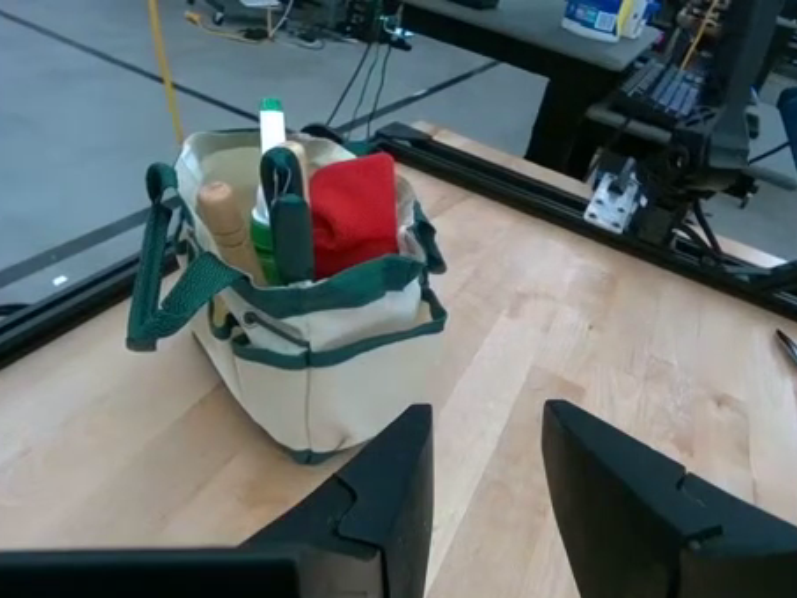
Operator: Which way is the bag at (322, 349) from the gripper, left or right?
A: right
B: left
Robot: B: left
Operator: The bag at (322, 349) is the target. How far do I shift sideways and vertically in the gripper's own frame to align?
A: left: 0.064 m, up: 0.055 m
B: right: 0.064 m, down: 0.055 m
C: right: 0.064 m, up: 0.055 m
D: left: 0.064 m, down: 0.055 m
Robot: D: left: 0.064 m, down: 0.055 m
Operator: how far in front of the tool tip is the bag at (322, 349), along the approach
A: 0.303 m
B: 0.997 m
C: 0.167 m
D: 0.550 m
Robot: C: 0.167 m
